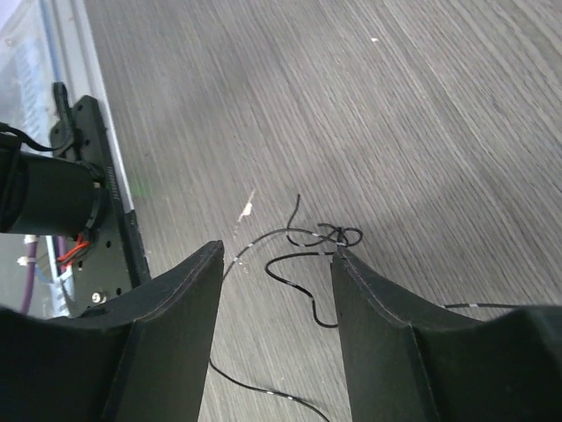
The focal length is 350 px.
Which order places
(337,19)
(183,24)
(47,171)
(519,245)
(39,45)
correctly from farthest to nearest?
(39,45), (183,24), (47,171), (337,19), (519,245)

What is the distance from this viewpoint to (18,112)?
0.403m

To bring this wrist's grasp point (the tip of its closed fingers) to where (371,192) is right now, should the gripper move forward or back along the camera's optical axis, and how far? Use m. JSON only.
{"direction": "forward", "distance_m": 0.036}

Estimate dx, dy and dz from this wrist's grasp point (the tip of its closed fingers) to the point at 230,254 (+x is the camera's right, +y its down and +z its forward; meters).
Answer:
(-0.031, 0.011, 0.077)

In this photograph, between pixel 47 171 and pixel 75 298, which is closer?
pixel 47 171

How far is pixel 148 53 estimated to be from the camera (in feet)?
0.968

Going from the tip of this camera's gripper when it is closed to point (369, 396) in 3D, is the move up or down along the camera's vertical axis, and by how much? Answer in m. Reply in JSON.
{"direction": "down", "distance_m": 0.030}

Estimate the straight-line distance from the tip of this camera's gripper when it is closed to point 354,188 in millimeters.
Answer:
66

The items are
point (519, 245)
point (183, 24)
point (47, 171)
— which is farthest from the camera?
point (183, 24)

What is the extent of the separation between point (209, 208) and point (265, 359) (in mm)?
105

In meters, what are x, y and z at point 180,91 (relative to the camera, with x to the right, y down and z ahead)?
(-0.080, -0.093, 0.269)

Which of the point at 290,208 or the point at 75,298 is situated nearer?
the point at 290,208

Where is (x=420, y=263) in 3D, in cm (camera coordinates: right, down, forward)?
(6.8, 2.6, 16.9)

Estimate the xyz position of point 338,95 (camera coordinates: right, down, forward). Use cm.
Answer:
(3.3, -6.8, 20.2)

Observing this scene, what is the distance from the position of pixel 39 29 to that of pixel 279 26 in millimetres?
344

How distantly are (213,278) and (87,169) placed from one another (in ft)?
0.674

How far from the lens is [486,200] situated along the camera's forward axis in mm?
159

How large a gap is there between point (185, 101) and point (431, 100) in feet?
0.584

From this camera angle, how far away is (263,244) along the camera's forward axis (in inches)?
8.47

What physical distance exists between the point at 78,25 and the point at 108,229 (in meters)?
0.239

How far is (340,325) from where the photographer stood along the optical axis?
0.131 m

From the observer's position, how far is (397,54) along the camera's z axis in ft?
0.615

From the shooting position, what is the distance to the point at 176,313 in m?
0.087

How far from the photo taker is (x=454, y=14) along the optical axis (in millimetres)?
175

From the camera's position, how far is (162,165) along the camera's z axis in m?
0.269

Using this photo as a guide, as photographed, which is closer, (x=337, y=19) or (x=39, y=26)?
(x=337, y=19)
